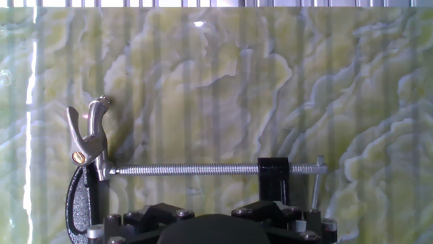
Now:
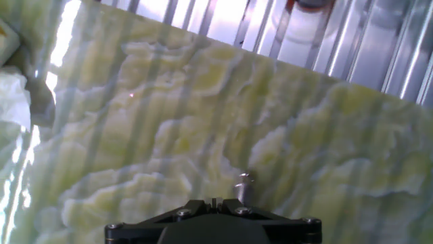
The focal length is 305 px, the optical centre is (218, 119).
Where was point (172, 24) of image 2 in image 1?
[15, 6]
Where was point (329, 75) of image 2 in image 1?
[143, 6]
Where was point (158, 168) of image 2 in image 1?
[37, 117]
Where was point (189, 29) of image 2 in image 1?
[27, 5]
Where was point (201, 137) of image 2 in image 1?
[63, 82]
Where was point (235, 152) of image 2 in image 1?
[92, 85]
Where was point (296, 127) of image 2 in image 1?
[132, 52]
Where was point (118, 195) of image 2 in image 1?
[13, 148]
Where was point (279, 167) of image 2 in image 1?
[129, 86]
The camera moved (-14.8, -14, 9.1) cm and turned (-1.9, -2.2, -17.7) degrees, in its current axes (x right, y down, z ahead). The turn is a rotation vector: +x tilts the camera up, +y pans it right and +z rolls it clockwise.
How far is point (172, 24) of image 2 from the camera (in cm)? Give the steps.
Same point in image 1: (15, 6)
Lens distortion: small
Without the rotation = (15, 6) rotated by (1.9, 2.2, 17.7) degrees = (73, -57)
Disparity in x = 73 − 172 = -99 px
Pixels from centre = 73 − 218 = -145 px
Depth = (focal length × move right − pixels from centre × move ahead) / disparity = (305 × (-14.8) − (-145) × 9.1) / (-99) = (-4514 − (-1319.5)) / (-99) = -3194.5 / (-99) = 32.3 cm
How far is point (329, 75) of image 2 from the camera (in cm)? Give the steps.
Same point in image 1: (143, 6)
Lens distortion: small
Without the rotation = (143, 6) rotated by (1.9, 2.2, 17.7) degrees = (194, -21)
Disparity in x = 194 − 329 = -135 px
Pixels from centre = 194 − 218 = -24 px
Depth = (focal length × move right − pixels from centre × move ahead) / disparity = (305 × (-14.8) − (-24) × 9.1) / (-135) = (-4514 − (-218.4)) / (-135) = -4295.6 / (-135) = 31.8 cm
